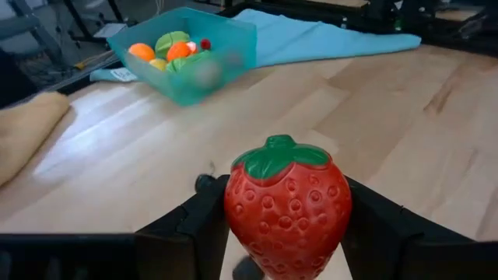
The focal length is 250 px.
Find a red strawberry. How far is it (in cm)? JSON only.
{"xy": [287, 204], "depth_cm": 7.0}
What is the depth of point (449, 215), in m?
0.23
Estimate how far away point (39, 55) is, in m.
2.81
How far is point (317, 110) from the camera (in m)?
0.35
